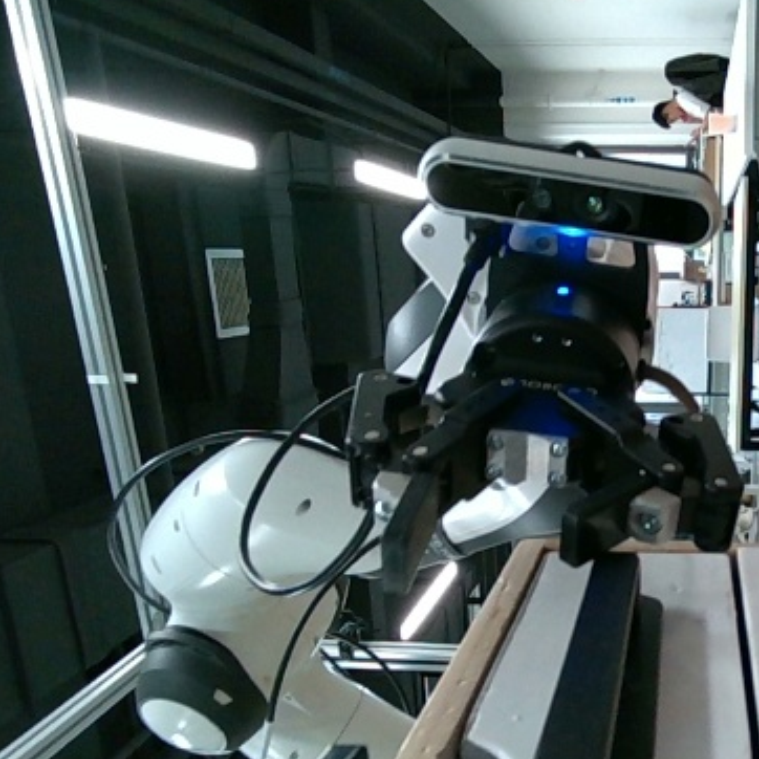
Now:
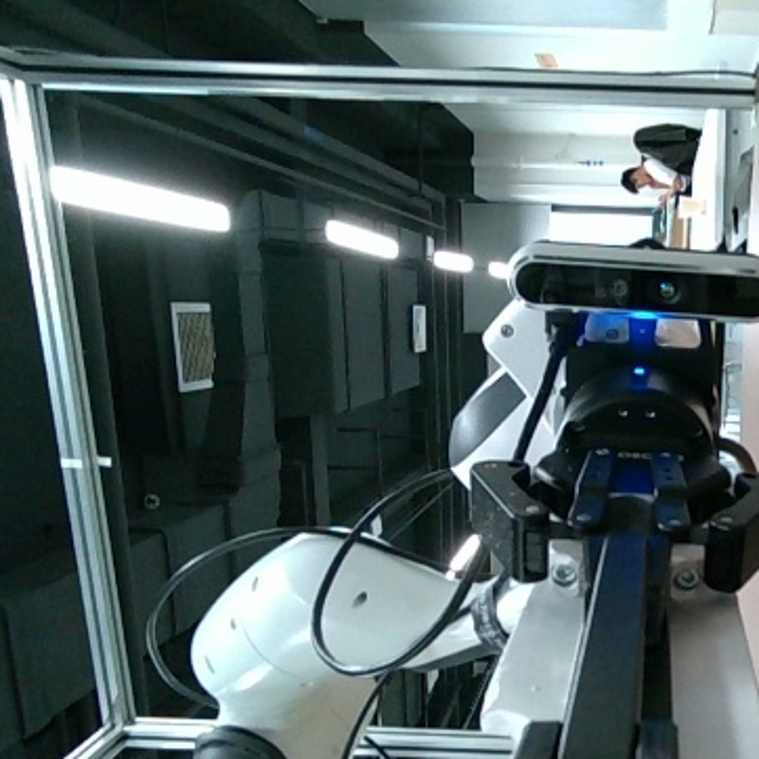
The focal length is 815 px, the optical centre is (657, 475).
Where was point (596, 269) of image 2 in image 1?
moved
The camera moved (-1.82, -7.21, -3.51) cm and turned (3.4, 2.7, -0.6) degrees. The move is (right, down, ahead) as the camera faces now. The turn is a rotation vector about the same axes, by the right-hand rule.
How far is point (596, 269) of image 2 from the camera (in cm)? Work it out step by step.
In image 1: it moved, so can't triangulate
Depth ≈ 30.3 cm
